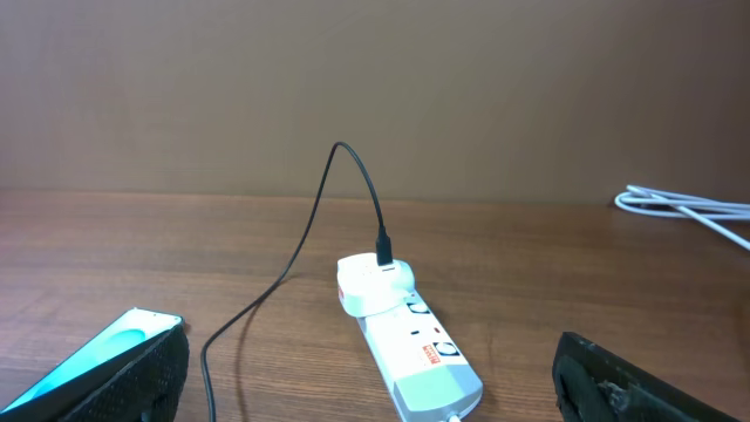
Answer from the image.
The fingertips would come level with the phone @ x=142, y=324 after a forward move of 0.212 meters.
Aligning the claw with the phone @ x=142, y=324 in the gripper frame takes 0.223 meters to the left and 0.181 meters down.
